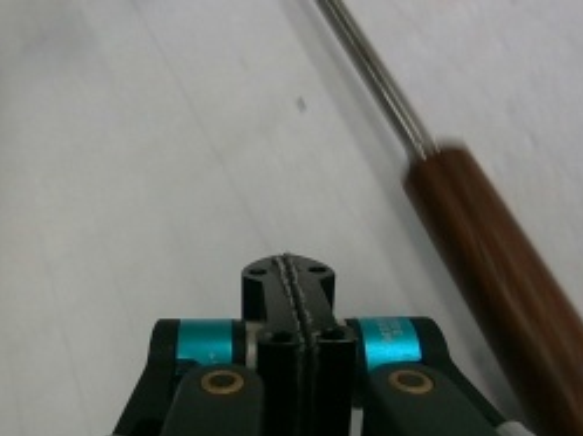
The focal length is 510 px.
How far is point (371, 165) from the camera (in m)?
0.144
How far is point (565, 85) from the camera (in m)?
0.128
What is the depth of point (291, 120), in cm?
16.1
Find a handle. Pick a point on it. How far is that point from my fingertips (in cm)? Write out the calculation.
Where the fingertips would meet: at (271, 310), depth ~ 11.2 cm
Handle: at (577, 402), depth ~ 9.4 cm
Ahead = object depth - fingertip depth = 9.4 - 11.2 = -1.8 cm
Right of the fingertips ~ 5.5 cm
Down from the fingertips ~ 1.6 cm
Straight-line distance = sqrt(ahead**2 + right**2 + down**2) = sqrt((-1.8)**2 + 5.5**2 + 1.6**2) = 6.0 cm
